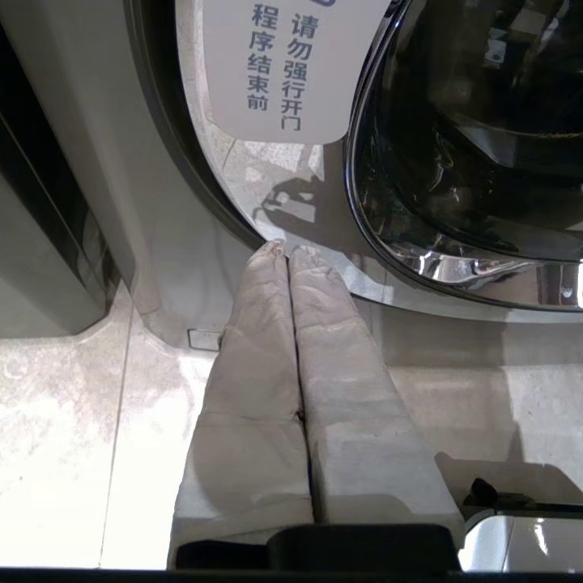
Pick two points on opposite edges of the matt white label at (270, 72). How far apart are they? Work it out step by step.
True size ≈ 5.2 cm
Edges: (205, 72), (359, 72)
Apparent size = 359 − 205 = 154 px
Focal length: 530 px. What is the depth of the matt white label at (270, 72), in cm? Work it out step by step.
Distance = focal length × true size ÷ apparent size = 530 × 5.2 ÷ 154 = 17.9 cm
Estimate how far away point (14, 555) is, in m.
0.640
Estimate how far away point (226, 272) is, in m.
0.385
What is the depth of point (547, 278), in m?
0.364
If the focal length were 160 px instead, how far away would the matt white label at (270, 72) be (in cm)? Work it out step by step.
Distance = focal length × true size ÷ apparent size = 160 × 5.2 ÷ 154 = 5.4 cm
